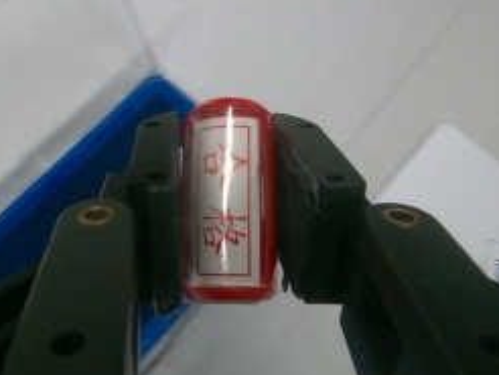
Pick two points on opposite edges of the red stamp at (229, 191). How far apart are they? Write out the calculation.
Actual size: about 4.8 cm
Edge pixels: (229, 98), (229, 301)
Apparent size = 301 - 98 = 203 px
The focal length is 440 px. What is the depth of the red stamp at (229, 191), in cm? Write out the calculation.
Distance from the camera = focal length * actual size / apparent size = 440 * 4.8 / 203 = 10.4 cm
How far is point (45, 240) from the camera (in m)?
0.179
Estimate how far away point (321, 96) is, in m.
0.219
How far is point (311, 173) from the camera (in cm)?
8.5
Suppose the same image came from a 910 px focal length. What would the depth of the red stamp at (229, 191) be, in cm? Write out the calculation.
Distance from the camera = focal length * actual size / apparent size = 910 * 4.8 / 203 = 21.5 cm
